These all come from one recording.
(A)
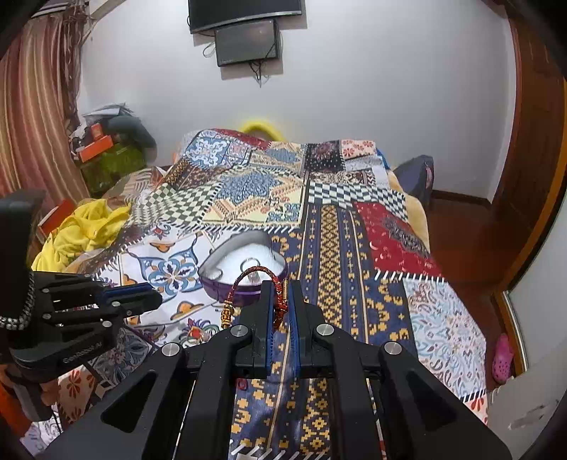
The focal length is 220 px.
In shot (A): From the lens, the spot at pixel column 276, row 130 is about 1374 mm away.
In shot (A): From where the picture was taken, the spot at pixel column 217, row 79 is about 1181 mm away.
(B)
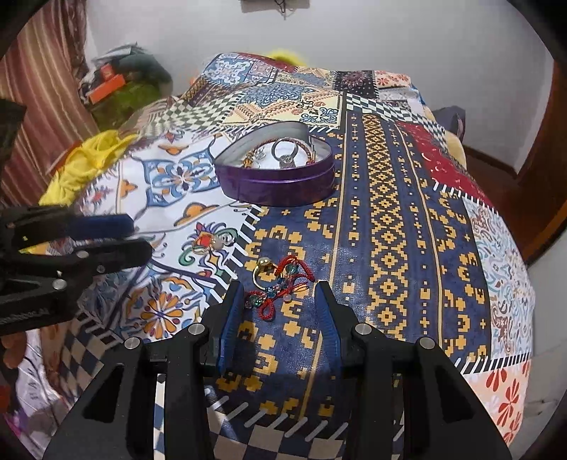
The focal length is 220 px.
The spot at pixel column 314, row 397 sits 85 mm from the camera.
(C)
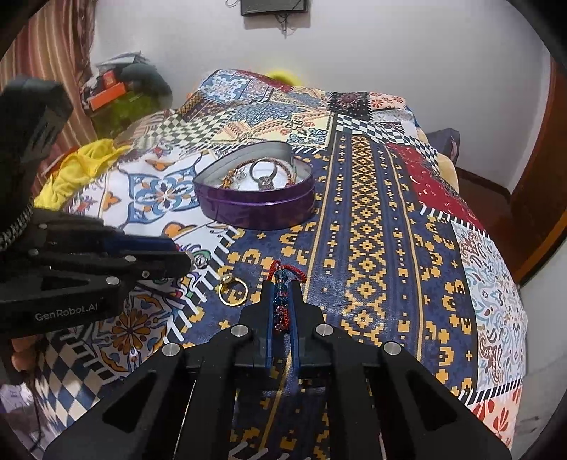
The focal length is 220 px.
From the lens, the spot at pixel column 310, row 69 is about 1068 mm away.
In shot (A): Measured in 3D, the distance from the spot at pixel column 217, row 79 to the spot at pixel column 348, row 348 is 1616 mm.
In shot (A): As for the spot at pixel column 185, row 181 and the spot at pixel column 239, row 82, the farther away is the spot at pixel column 239, row 82.
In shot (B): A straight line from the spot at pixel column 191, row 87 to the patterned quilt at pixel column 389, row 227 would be 573 mm long.
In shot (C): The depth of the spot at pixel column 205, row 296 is 131 mm.
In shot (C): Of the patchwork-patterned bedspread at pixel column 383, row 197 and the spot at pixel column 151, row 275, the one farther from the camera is the patchwork-patterned bedspread at pixel column 383, row 197.
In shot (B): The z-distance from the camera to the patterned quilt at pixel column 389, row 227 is 141 mm.
